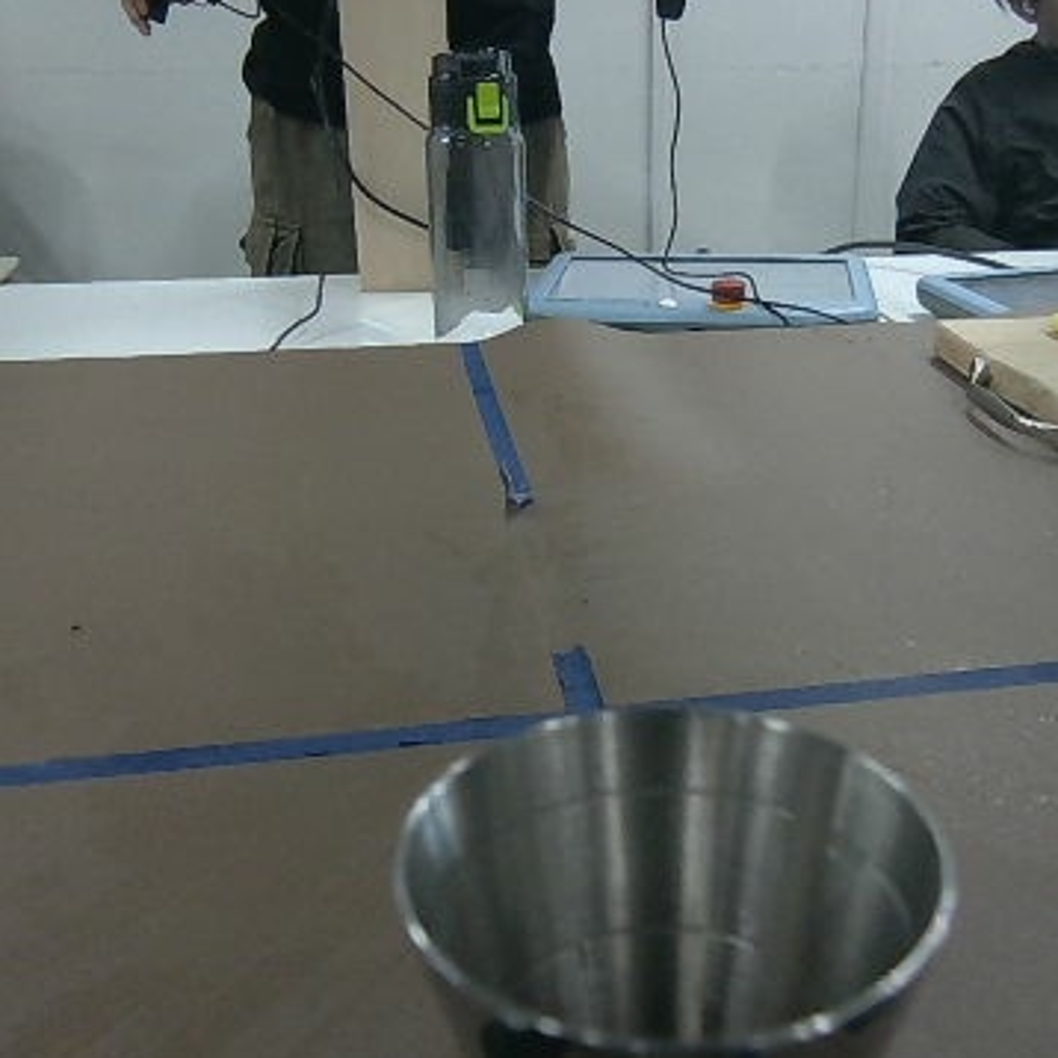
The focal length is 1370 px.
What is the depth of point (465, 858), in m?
0.13
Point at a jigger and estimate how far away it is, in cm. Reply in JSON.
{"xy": [678, 935], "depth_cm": 14.2}
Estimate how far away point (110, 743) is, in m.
0.36
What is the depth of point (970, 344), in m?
0.67
